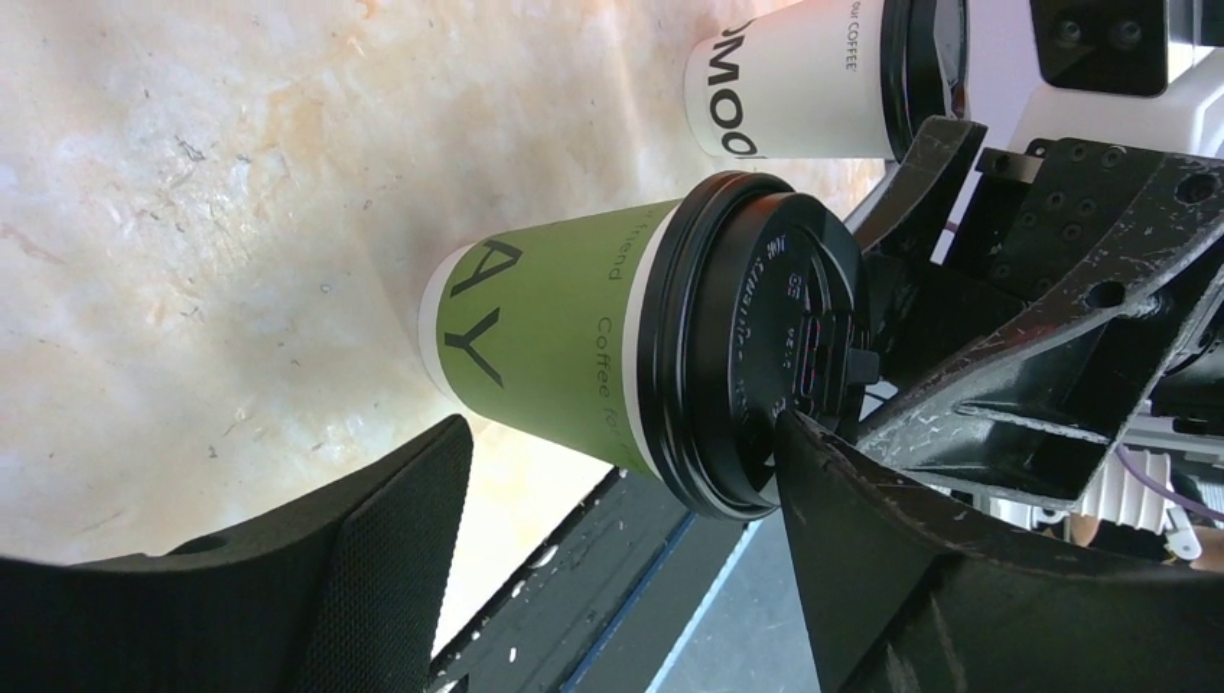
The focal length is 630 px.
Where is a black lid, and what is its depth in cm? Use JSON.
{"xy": [924, 32], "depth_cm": 24.9}
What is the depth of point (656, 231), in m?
0.143
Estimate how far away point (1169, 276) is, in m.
0.153
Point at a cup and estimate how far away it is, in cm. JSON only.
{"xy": [622, 335], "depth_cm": 13.7}
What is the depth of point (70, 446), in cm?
13.7
